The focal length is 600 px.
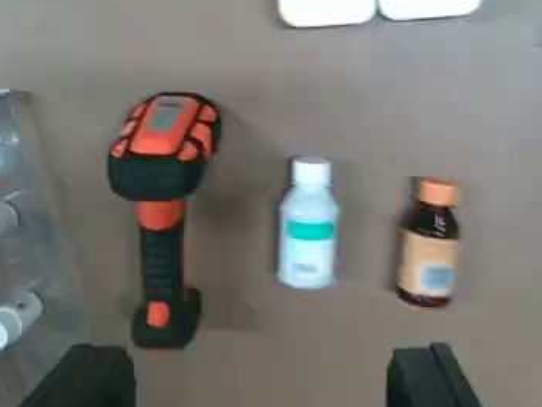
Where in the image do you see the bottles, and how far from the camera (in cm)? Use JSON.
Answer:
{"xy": [310, 222], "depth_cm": 46.9}

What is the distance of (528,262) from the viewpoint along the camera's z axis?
1.644 feet

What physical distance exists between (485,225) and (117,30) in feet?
1.12

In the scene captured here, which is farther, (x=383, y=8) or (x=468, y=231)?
(x=468, y=231)

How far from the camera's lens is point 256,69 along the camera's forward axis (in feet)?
1.59

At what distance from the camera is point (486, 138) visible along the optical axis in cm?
47.8

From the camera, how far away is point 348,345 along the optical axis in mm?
538

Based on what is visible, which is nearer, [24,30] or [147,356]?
[24,30]

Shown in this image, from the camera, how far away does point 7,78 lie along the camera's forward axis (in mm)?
510

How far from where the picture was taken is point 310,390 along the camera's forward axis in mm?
554

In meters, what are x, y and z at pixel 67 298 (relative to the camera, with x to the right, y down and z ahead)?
(-0.182, 0.085, 0.555)

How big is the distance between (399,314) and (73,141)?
0.32m

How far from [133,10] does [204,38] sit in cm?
6.2

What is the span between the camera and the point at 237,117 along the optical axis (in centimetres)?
49.7

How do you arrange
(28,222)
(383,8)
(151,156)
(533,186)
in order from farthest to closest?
(28,222) > (533,186) > (383,8) > (151,156)

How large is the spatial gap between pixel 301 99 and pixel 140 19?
0.14m

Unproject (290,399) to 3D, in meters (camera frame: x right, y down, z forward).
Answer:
(0.018, 0.178, 0.559)

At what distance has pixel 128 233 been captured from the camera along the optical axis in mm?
533
